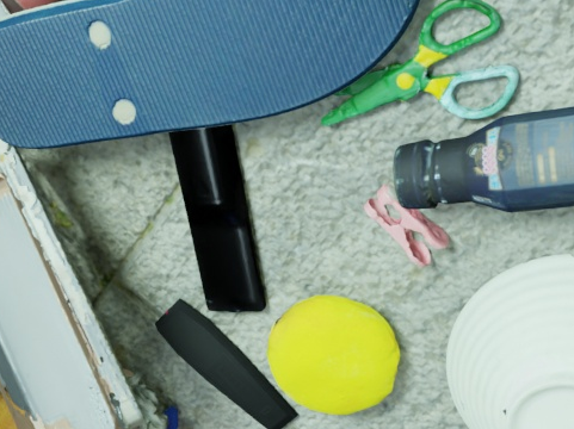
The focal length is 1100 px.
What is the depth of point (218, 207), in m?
0.738
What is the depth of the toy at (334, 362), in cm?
75.8
